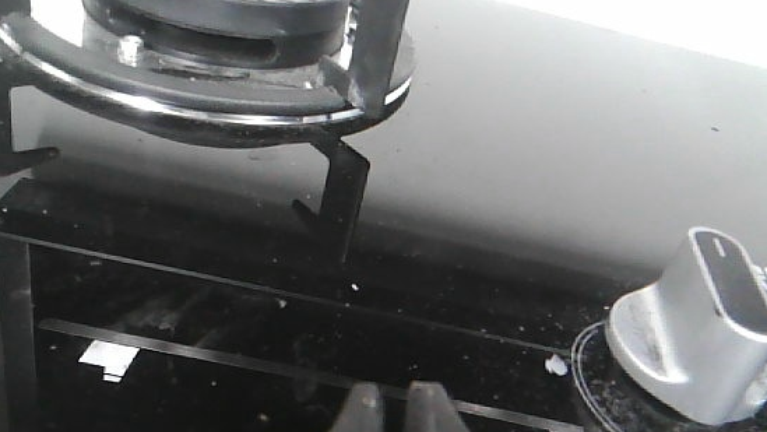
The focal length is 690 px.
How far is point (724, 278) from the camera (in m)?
0.172
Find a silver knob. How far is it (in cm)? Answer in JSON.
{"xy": [700, 329], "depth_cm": 16.6}
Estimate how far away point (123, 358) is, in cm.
16.1
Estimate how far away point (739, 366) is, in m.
0.162
